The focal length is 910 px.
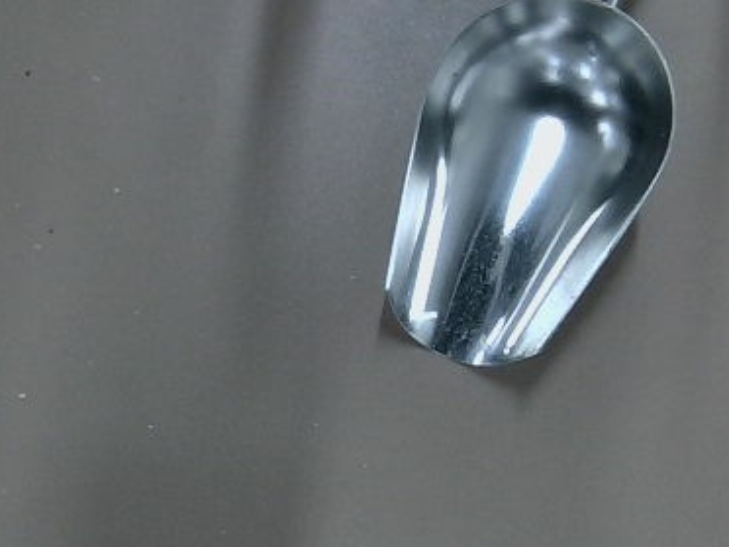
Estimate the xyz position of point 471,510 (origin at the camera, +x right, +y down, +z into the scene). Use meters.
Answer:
(0.044, 0.098, 0.369)

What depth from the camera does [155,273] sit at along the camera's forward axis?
390 mm

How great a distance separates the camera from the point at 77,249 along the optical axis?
39.2 cm

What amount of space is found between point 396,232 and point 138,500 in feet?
0.505

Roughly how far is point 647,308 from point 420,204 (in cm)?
10.8

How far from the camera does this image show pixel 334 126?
40.4 centimetres

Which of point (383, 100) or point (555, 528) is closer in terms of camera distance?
point (555, 528)

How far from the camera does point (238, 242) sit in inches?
15.47

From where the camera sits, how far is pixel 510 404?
37.8 cm

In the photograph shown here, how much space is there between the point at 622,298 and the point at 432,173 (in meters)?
0.099

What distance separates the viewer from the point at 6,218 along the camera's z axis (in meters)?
0.395

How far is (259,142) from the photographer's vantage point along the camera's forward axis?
402 mm

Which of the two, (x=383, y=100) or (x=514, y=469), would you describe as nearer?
(x=514, y=469)

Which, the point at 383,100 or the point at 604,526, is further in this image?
the point at 383,100

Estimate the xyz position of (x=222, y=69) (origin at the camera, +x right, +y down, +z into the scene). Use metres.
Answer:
(-0.063, -0.090, 0.409)

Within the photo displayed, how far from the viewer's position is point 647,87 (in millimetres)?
365

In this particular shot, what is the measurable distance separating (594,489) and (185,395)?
0.175 m

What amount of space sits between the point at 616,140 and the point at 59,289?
0.791ft

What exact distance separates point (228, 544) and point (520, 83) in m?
0.223

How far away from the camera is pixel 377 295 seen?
1.273 feet

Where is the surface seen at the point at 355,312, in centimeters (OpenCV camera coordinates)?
(-0.4, 1.7, 38.6)
